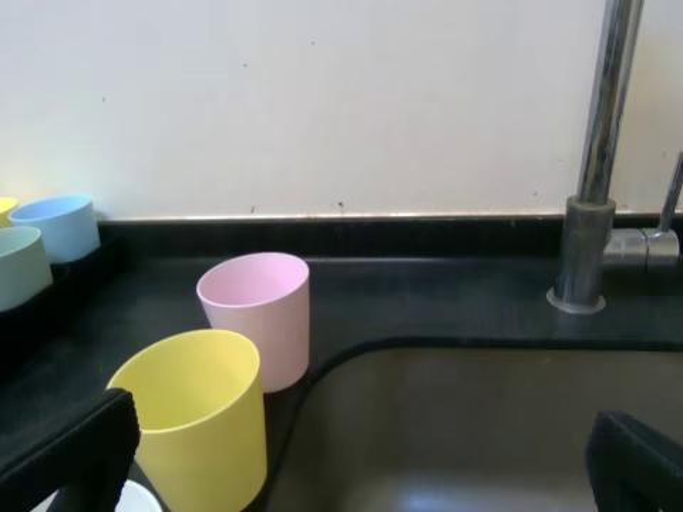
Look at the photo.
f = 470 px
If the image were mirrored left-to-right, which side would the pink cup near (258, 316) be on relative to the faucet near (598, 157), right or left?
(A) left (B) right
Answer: B
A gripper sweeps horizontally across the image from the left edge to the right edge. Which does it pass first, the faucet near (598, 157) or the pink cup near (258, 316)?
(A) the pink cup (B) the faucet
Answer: A
